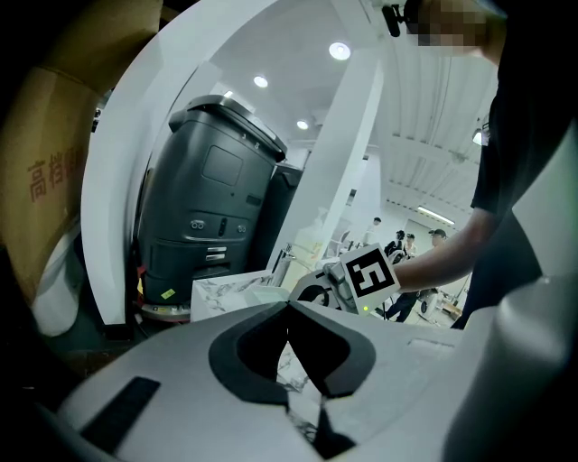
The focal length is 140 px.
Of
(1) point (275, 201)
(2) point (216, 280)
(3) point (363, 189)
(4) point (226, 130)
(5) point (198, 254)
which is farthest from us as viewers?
(3) point (363, 189)

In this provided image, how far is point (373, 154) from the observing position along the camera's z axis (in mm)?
4494

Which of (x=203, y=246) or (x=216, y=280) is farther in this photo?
(x=203, y=246)

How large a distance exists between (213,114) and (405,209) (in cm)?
545.2

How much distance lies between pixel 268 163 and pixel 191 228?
478 millimetres

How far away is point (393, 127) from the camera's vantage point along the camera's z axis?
4.858 feet

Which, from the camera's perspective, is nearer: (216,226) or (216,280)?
(216,280)

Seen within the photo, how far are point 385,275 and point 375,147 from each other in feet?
18.319

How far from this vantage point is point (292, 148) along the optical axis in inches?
215.39

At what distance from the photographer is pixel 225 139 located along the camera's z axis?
437 millimetres

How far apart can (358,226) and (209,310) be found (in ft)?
17.886

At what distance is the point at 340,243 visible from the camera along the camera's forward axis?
5.625ft

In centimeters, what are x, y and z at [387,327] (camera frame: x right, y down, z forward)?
(4.8, 4.7, 5.0)

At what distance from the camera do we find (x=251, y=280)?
37.8 cm

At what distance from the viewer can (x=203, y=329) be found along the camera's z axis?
5.1 centimetres

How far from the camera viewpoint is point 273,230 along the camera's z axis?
0.974 meters

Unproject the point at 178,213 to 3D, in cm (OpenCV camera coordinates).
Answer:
(-40.7, -6.7, 42.2)
